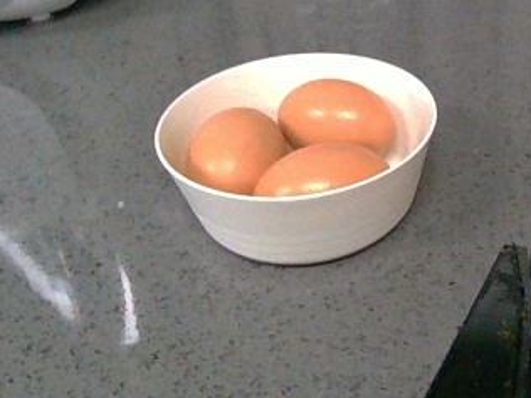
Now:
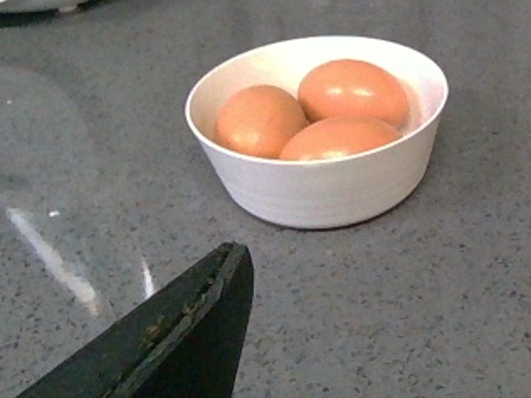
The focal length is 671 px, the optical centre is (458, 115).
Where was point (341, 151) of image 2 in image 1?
[322, 185]
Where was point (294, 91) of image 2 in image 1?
[274, 113]
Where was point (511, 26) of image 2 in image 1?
[504, 36]
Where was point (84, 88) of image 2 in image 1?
[54, 104]
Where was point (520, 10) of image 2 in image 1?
[513, 20]
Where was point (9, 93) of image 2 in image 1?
out of view
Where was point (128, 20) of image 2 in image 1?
[104, 30]
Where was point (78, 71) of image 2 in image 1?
[48, 86]
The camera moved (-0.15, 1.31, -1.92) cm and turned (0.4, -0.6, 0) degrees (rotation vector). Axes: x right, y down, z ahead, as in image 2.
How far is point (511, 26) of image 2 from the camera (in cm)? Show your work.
Same point in image 1: (504, 36)
Lens distortion: small
Corrected for the turn = (504, 36) rotated by (-0.4, 0.6, 0) degrees = (511, 41)
Disparity in y = 41 - 26 = 15 px
Pixels from centre = 41 - 115 = -74 px
Depth = (focal length * move down - pixels from centre * move ahead) / disparity = (671 * 1.31 - (-74) * (-1.92)) / 15 = (879.01 - 142.08) / 15 = 736.93 / 15 = 49.1 cm
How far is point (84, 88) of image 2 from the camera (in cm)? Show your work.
Same point in image 1: (54, 104)
Lens distortion: small
Corrected for the turn = (54, 104) rotated by (-0.4, 0.6, 0) degrees = (64, 109)
Disparity in y = 109 - 88 = 21 px
Pixels from centre = 109 - 115 = -6 px
Depth = (focal length * move down - pixels from centre * move ahead) / disparity = (671 * 1.31 - (-6) * (-1.92)) / 21 = (879.01 - 11.52) / 21 = 867.49 / 21 = 41.3 cm
